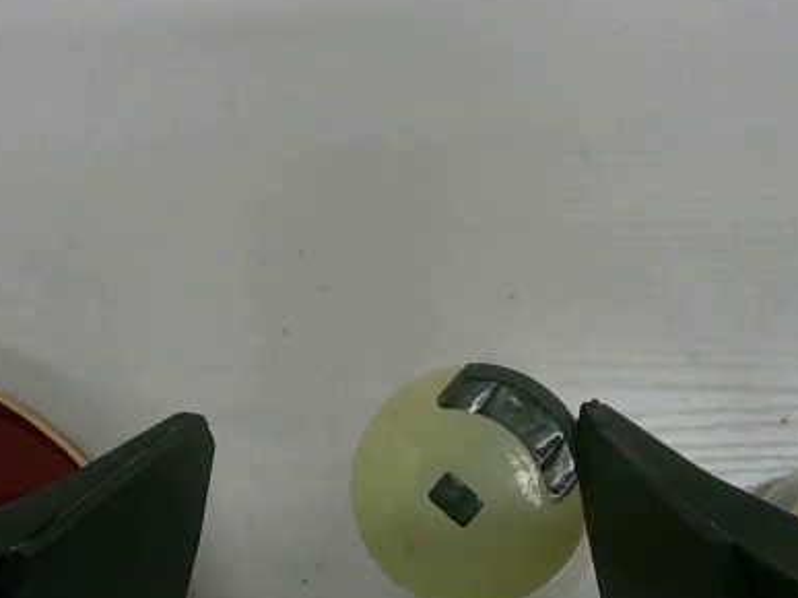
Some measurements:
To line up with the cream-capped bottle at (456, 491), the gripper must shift right.
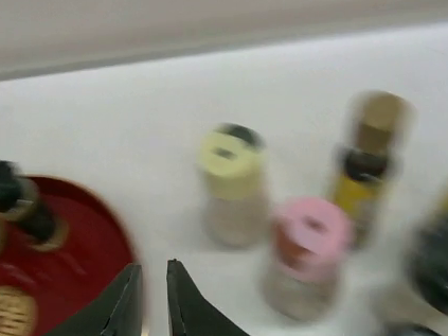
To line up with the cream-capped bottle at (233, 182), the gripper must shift right.
